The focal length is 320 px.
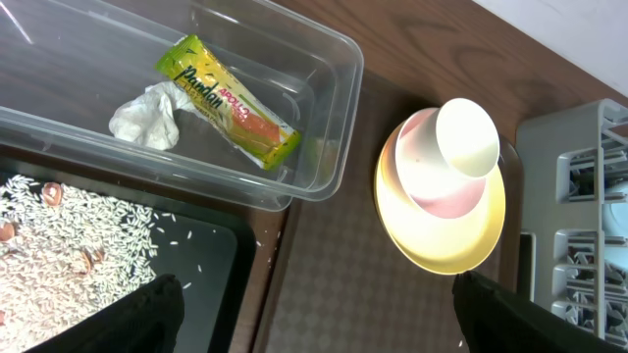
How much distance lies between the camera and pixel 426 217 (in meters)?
0.372

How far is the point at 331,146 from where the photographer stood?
0.243 m

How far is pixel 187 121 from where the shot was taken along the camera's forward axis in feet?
0.937

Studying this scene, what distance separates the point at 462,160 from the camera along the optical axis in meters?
0.296

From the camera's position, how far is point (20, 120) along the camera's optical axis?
0.170 meters

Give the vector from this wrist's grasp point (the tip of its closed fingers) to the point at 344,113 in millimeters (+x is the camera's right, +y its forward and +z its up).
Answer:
(22, 146, 82)

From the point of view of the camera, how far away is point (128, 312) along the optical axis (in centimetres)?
7.0

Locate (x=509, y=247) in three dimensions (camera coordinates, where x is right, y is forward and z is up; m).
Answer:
(0.246, 0.404, -0.090)

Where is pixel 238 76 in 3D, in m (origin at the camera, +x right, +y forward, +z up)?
(-0.077, 0.316, 0.099)

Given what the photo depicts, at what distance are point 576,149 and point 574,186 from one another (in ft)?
0.148

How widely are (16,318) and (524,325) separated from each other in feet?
1.036

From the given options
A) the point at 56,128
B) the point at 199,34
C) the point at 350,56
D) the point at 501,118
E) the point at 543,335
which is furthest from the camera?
the point at 501,118

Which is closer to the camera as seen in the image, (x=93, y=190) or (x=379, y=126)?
(x=93, y=190)

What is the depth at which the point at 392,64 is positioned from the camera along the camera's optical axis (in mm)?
396

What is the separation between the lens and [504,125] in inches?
17.87

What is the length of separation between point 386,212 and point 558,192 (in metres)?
0.220

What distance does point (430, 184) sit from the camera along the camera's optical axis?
1.076 ft

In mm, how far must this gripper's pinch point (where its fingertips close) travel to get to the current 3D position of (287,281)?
220

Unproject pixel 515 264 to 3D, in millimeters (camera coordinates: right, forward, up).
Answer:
(250, 397, -110)

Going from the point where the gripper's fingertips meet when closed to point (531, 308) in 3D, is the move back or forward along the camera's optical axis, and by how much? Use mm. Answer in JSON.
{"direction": "back", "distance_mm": 26}

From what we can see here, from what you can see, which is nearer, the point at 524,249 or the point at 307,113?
the point at 307,113

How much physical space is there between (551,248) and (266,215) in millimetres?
334

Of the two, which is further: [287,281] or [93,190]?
[287,281]

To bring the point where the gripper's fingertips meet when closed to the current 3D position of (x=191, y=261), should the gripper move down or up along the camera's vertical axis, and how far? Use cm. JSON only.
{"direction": "down", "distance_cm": 4.0}

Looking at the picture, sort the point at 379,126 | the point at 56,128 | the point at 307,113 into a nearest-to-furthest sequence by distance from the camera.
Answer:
1. the point at 56,128
2. the point at 307,113
3. the point at 379,126

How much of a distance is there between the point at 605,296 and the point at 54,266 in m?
0.499

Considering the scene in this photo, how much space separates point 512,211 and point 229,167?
0.363m
